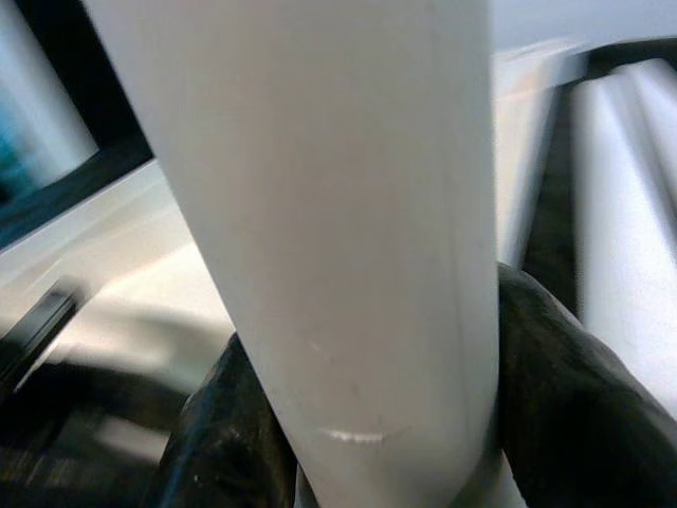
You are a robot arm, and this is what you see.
Q1. Please tell me the depth of the surface at (518, 348) as seen from the camera.
A1. 6.2 centimetres

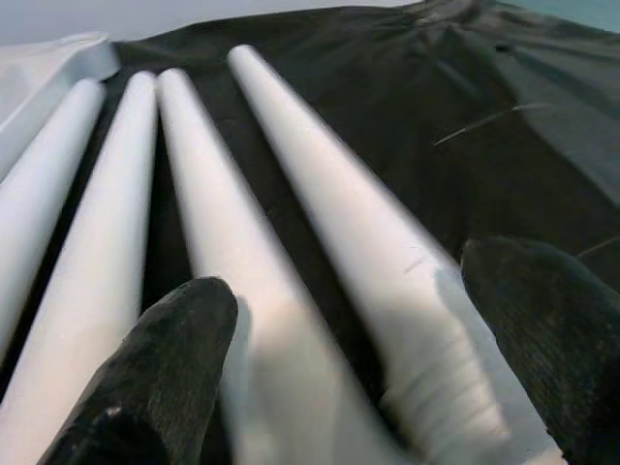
Q2. Please tell me the depth of the surface at (238, 361) as seen from the camera.
A2. 11.4 centimetres

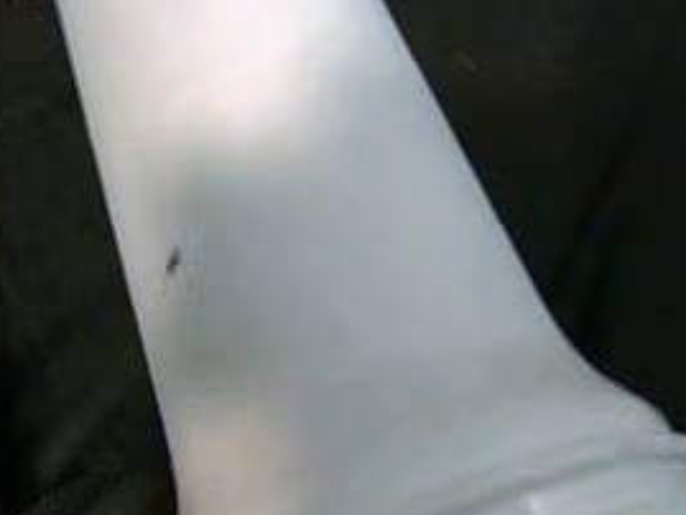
Q3. Please tell me the depth of the surface at (636, 500) as seen from the camera.
A3. 7.0 centimetres

